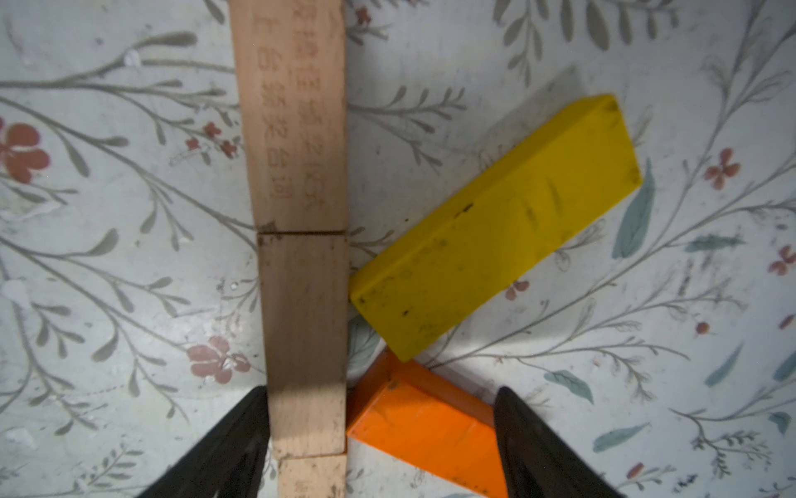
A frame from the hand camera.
[request] left shift needed to align gripper with the yellow block at (496, 232)?
[A] Yes
[B] No
[reply] B
[request] remaining TCP advance to the yellow block at (496, 232)? (Unit: cm)
[reply] 1.3 centimeters
[request] How much should the hand move up or down, in its own frame, to line up with the yellow block at (496, 232)?
[A] up 5.4 centimeters
[B] down 5.4 centimeters
[reply] A
